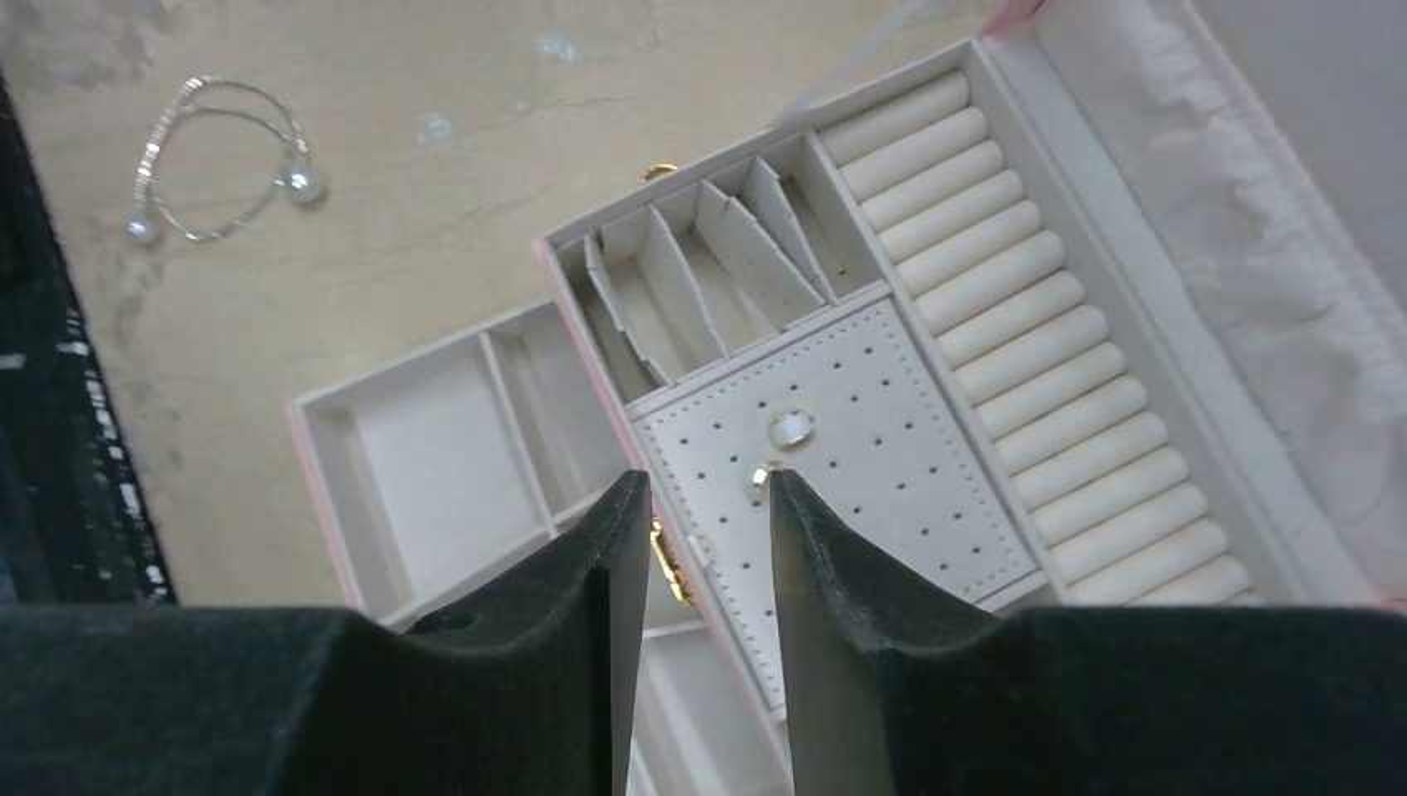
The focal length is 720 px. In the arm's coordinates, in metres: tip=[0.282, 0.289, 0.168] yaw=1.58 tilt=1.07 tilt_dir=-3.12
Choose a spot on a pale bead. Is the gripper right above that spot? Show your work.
Pale bead: pixel (306, 183)
Spot straight below the gripper: (715, 501)
Gap right in the image ≈ -0.186 m
Gap up in the image ≈ 0.144 m
Image right, in the arm's axes = (cos(yaw), sin(yaw)) = (cos(1.58), sin(1.58)) = (-0.009, 1.000)
Image up, in the arm's axes = (-sin(yaw), cos(yaw)) = (-1.000, -0.009)
Move = gap right × image right + gap up × image up = -0.186 × (-0.009, 1.000) + 0.144 × (-1.000, -0.009) = (-0.142, -0.187) m
New position = tip + move = (0.282, 0.289) + (-0.142, -0.187) = (0.140, 0.102) m
Distance to move = √((-0.142)² + (-0.187)²) = 0.235 m
Lined up (within 0.02 m)? 0.235 ≥ 0.02, so no
